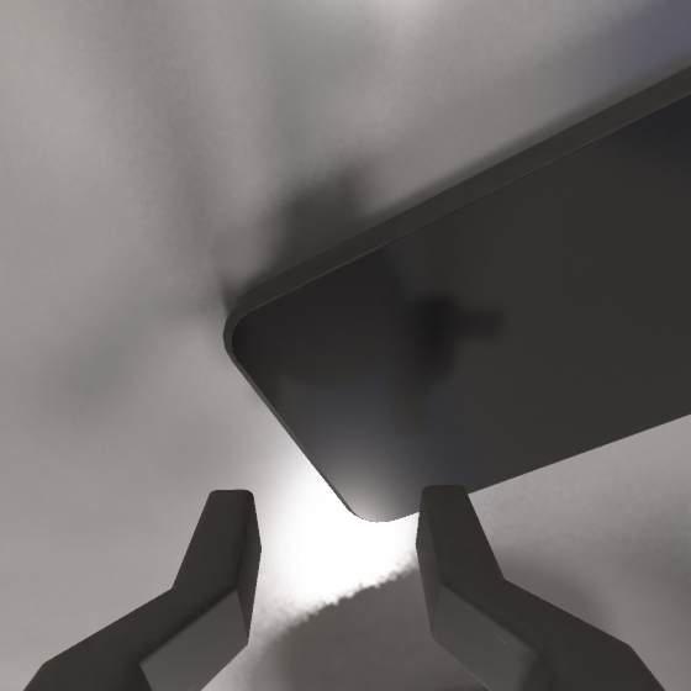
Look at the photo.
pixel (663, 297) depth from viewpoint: 93 mm
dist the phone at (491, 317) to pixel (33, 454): 116 mm
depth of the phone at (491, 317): 94 mm
